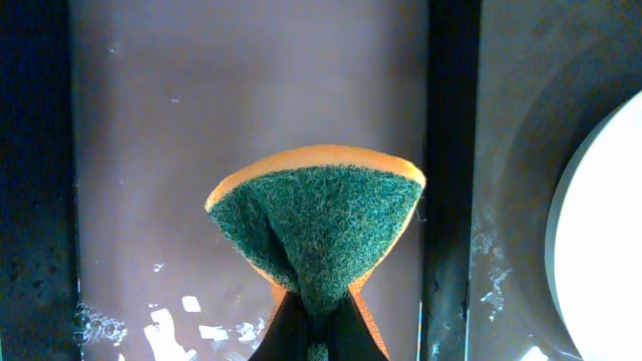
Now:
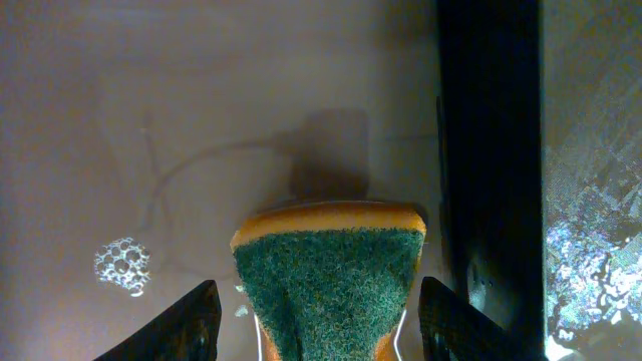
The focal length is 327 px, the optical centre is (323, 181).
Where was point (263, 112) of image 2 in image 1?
[320, 90]
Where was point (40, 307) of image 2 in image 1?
[139, 212]
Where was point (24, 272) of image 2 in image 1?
[131, 184]
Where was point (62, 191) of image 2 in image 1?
[169, 128]
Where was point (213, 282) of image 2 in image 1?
on the gripper
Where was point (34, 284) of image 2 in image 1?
[137, 194]
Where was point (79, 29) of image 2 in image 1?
[201, 19]
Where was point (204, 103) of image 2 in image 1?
[280, 79]
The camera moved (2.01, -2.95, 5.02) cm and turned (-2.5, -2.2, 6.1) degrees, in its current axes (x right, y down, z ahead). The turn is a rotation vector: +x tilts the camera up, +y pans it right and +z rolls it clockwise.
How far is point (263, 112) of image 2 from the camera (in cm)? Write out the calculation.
Match in image 1: (320, 90)
Lens distortion: small
Without the rotation = (320, 90) rotated by (2.5, 2.2, -6.1) degrees = (322, 75)
Disparity in x = 322 - 263 = 59 px
Pixels from centre = 322 - 323 = -1 px
Depth = (focal length * move right - pixels from centre * move ahead) / disparity = (327 * 2.01 - (-1) * 5.02) / 59 = (657.27 - (-5.02)) / 59 = 662.29 / 59 = 11.2 cm
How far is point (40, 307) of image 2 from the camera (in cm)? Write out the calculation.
Match in image 1: (139, 212)
Lens distortion: small
Without the rotation = (139, 212) rotated by (2.5, 2.2, -6.1) degrees = (159, 215)
Disparity in x = 159 - 40 = 119 px
Pixels from centre = 159 - 323 = -164 px
Depth = (focal length * move right - pixels from centre * move ahead) / disparity = (327 * 2.01 - (-164) * 5.02) / 119 = (657.27 - (-823.28)) / 119 = 1480.55 / 119 = 12.4 cm
